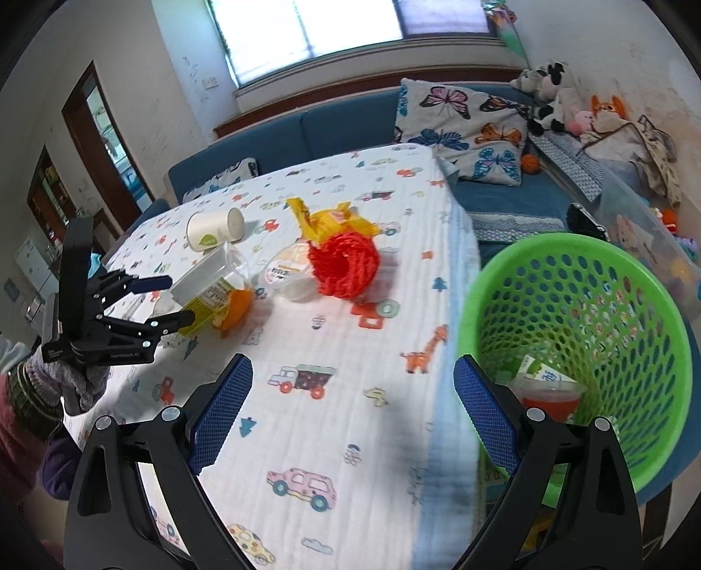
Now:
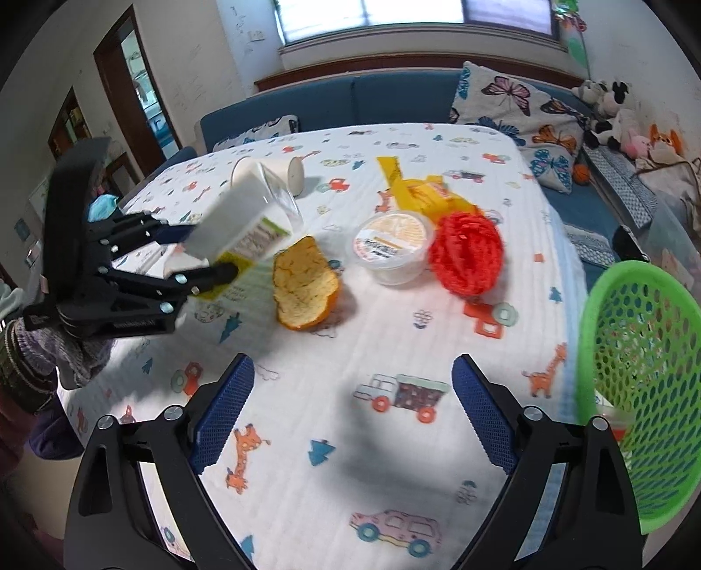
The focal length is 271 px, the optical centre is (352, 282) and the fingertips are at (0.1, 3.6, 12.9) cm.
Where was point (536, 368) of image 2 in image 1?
[413, 349]
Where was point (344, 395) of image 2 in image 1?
[261, 384]
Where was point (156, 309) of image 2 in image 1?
[139, 345]
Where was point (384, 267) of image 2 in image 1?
[282, 287]
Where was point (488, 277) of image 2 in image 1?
[352, 281]
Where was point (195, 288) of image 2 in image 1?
[165, 330]
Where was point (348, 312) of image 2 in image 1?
[266, 325]
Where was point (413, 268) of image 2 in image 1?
[306, 284]
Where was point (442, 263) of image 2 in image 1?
[323, 276]
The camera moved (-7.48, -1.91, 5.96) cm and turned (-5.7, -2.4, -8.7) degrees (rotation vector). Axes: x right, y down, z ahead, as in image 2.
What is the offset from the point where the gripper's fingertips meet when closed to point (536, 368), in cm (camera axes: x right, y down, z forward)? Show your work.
Same point in image 1: (413, 349)
Lens distortion: too large to triangulate
Depth by eye ≈ 14.5 cm
Right of the camera ≈ 12.4 cm
Down from the camera ≈ 5.8 cm
Offset = (right, down, depth) − fingertips = (12.4, 5.8, 14.5) − (0.1, 3.6, 12.9) = (12.3, 2.2, 1.6) cm
If I closed now, would that point be between the fingertips? no
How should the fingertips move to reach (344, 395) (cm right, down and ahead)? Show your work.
Same point in image 1: (261, 384)
Lens distortion: too large to triangulate
Depth by eye ≈ 16.5 cm
Right of the camera ≈ -0.5 cm
Down from the camera ≈ 7.3 cm
Offset = (right, down, depth) − fingertips = (-0.5, 7.3, 16.5) − (0.1, 3.6, 12.9) = (-0.6, 3.7, 3.6) cm
If I closed now, would that point be between the fingertips? no
